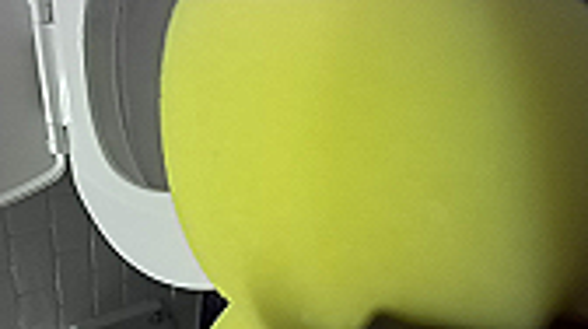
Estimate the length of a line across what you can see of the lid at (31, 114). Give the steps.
Actual size ≈ 22.0 cm
Opposite edges: (31, 26), (31, 194)
Size in the image = 194 - 26 = 168 px
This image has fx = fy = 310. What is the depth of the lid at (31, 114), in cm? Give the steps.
Depth = focal length * actual size / size in the image = 310 * 22.0 / 168 = 40.6 cm
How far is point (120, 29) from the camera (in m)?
0.395
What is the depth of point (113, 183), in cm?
33.6
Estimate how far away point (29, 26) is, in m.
0.387
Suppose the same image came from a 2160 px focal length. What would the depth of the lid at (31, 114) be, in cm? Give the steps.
Depth = focal length * actual size / size in the image = 2160 * 22.0 / 168 = 282.9 cm
